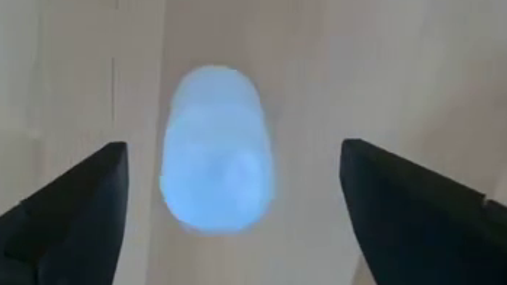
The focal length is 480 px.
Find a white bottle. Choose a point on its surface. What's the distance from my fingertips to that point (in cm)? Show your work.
Where the fingertips would meet: at (234, 168), depth ≈ 10.9 cm
White bottle: at (217, 147), depth ≈ 12.9 cm
Forward = object depth − fingertip depth = 12.9 − 10.9 = 2.0 cm
Right of the fingertips ≈ -0.3 cm
Down from the fingertips ≈ -0.2 cm
Straight-line distance = √(forward² + right² + down²) = √(2.0² + (-0.3)² + (-0.2)²) = 2.0 cm
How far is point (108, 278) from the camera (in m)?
0.089
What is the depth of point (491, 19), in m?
0.171
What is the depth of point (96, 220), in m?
0.080
